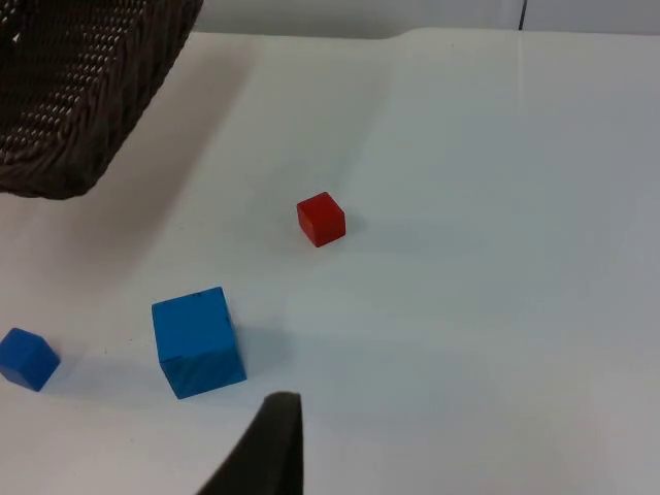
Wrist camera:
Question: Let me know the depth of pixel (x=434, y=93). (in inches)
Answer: It's 25.4 inches away.

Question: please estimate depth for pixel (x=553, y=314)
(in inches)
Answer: 18.2 inches from the camera.

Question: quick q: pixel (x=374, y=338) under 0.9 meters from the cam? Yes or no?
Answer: Yes

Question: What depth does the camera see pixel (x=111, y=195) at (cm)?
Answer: The depth is 56.9 centimeters.

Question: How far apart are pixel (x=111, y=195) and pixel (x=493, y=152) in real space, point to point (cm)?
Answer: Around 34.9 centimeters, point to point.

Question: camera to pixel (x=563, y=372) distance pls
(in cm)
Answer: Pixel (x=563, y=372) sits about 43.1 centimeters away.

